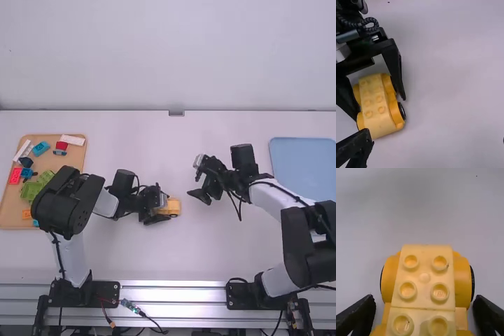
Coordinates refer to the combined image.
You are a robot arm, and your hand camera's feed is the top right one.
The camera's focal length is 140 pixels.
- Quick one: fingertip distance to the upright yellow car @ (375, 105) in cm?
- 11.3 centimetres
